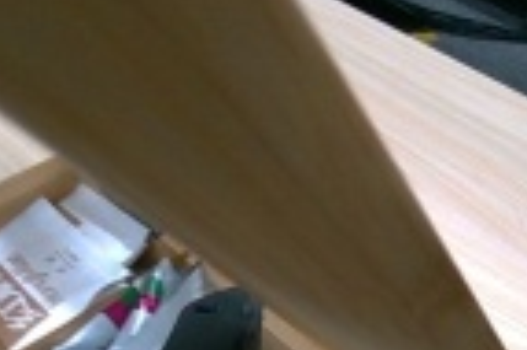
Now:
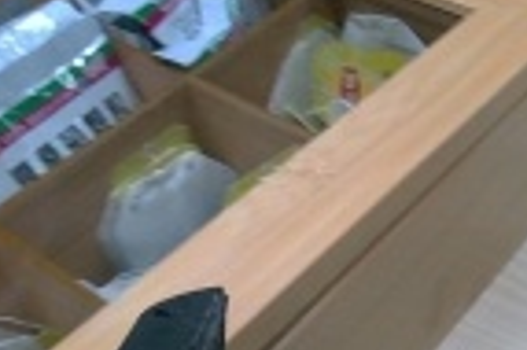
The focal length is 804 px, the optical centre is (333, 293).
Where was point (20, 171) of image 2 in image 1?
out of view
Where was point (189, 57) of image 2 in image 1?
out of view
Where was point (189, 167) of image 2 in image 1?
out of view
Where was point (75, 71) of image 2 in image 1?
out of view
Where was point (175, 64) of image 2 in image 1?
out of view
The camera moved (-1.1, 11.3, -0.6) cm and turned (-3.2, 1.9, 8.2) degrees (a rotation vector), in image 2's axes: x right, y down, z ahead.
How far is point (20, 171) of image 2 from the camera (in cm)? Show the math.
In image 1: out of view, so can't triangulate
Estimated depth ≈ 20.9 cm
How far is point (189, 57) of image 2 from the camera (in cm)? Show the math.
In image 1: out of view, so can't triangulate
Estimated depth ≈ 22.3 cm
